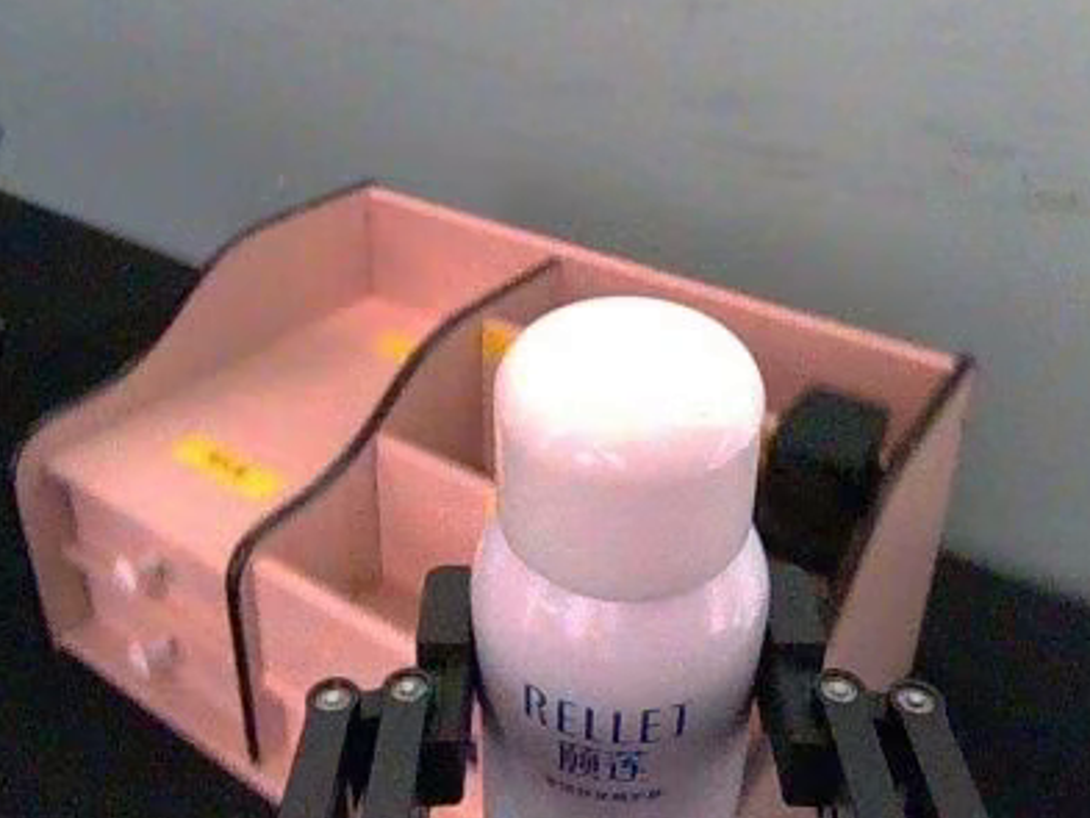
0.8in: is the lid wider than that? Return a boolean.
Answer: true
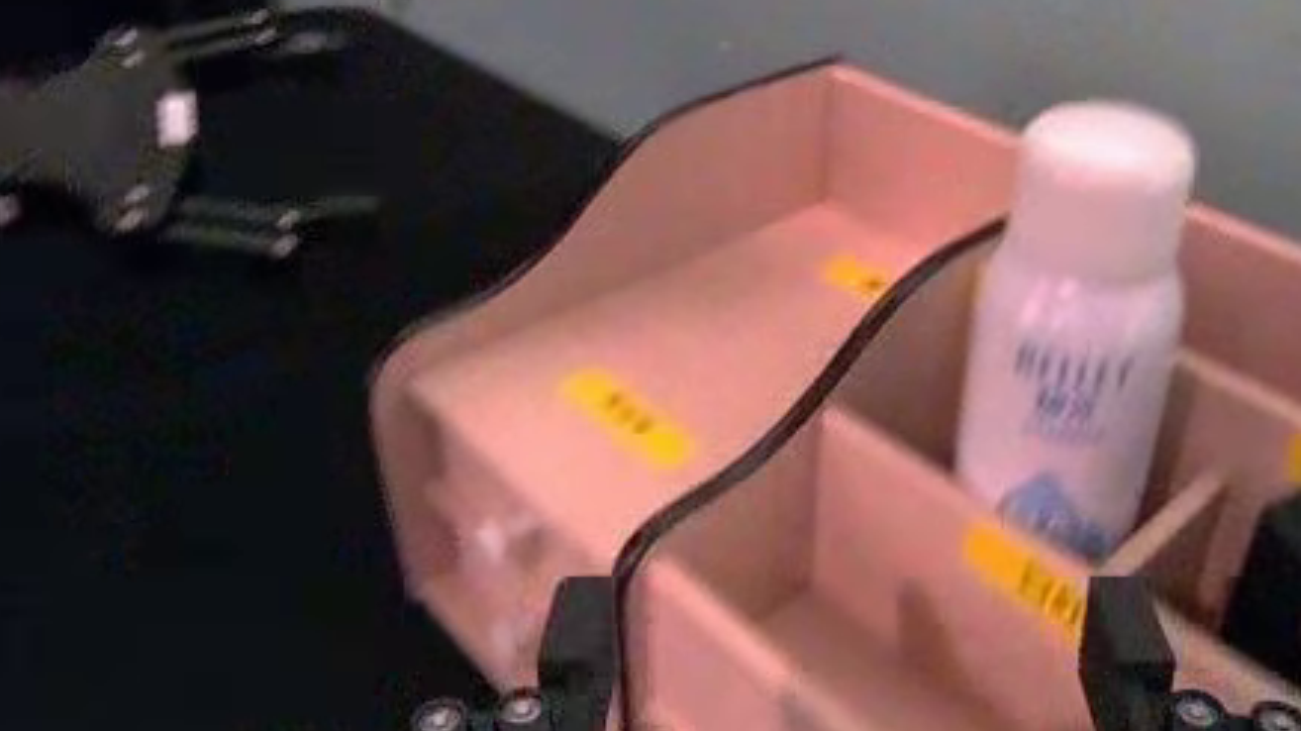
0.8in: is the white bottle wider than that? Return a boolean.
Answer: true
